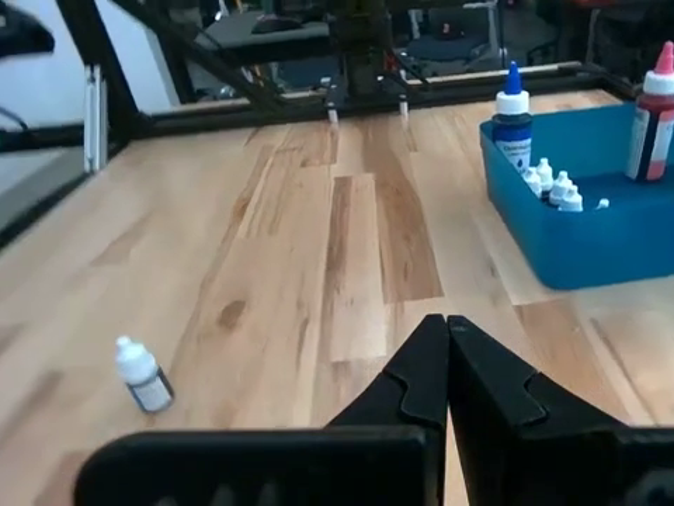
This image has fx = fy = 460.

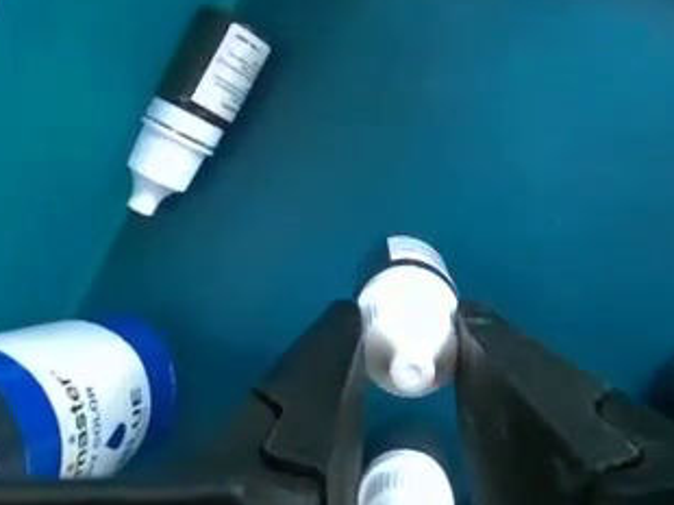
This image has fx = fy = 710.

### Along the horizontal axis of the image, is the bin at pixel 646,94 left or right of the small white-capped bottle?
Right

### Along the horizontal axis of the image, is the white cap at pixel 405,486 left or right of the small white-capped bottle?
Right

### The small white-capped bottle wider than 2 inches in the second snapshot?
No

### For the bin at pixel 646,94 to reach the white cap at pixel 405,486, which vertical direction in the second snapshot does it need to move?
Down

